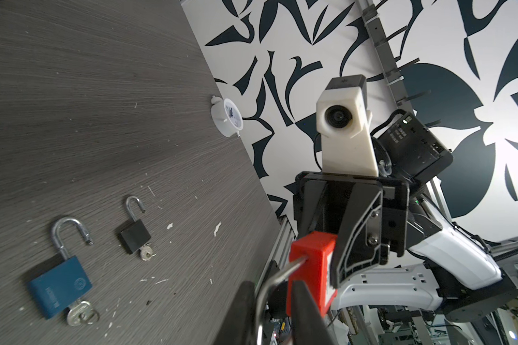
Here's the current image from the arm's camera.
1. Suppose a check flags an error unless the black padlock located at 134,235 sits left of the gripper from the camera's view. Would the check pass?
yes
2. From the camera's view, which side of the red padlock located at 314,246 should you push, left or right, to slide it away from the black padlock located at 134,235?
left
3. If the lens is focused on the black padlock located at 134,235, should I tell the photographer to turn the focus farther or nearer to sharpen the red padlock located at 314,246?
nearer
